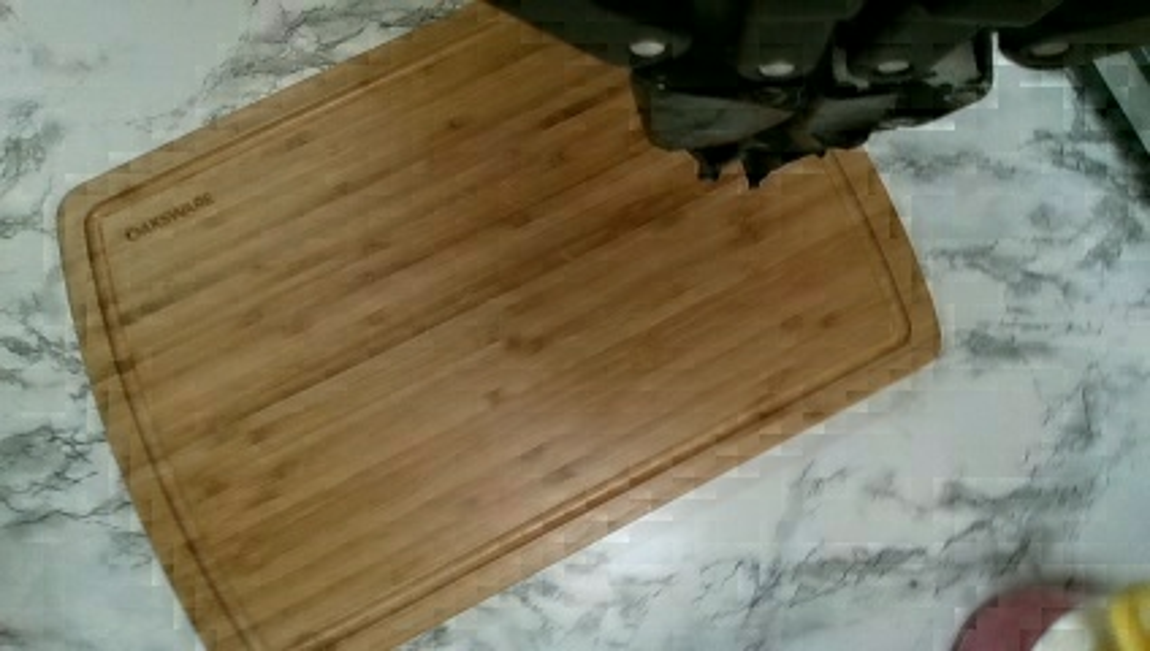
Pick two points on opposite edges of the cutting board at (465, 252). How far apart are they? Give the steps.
Physical size ≈ 29.3 cm
Edges: (373, 52), (598, 537)
Size in pixels = √((598 - 373)² + (537 - 52)²) = 535 px
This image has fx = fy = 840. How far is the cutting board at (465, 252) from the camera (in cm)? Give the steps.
Depth = focal length × physical size / size in pixels = 840 × 29.3 / 535 = 46.0 cm
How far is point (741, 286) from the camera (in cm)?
44.6
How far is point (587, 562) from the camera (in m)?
0.432
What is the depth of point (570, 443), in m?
0.429
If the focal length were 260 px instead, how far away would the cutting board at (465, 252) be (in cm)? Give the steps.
Depth = focal length × physical size / size in pixels = 260 × 29.3 / 535 = 14.2 cm
